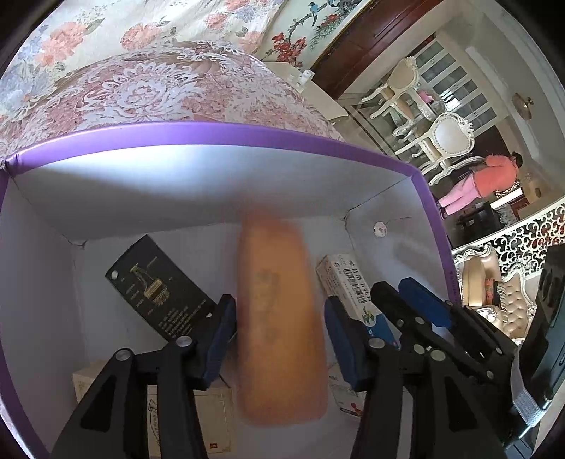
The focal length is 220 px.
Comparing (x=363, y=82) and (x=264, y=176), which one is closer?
(x=264, y=176)

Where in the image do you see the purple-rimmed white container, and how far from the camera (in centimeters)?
(247, 129), 8.9 centimeters

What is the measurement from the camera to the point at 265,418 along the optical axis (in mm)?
75

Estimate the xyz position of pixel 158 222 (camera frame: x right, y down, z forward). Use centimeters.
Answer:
(-9.1, -1.6, 14.6)

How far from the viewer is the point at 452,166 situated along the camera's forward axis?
219.2cm

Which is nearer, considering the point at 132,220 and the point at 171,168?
the point at 171,168

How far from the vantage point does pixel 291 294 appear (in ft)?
0.41

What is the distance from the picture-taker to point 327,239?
0.24m

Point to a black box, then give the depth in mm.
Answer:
(155, 286), 110 mm

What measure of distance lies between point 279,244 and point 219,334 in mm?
78

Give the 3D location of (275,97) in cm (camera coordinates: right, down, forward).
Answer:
(-0.5, -24.1, 30.0)

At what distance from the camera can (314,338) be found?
0.362 ft

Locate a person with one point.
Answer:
(494, 173)

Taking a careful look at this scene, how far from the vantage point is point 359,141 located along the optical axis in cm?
194.5

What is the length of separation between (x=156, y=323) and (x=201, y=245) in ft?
0.27

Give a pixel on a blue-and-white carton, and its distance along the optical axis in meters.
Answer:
(348, 279), 0.188 meters

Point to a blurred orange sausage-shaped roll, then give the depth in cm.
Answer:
(279, 318), 11.3 cm

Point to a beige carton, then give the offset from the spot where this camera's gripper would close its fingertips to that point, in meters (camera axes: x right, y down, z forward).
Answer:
[215, 418], offset (-0.051, 0.105, -0.002)

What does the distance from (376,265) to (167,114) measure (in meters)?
0.30

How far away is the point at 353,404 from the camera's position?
0.525 ft

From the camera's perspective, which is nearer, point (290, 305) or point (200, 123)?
point (200, 123)

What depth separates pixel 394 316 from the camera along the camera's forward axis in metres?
0.12

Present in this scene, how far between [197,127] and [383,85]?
324.0cm
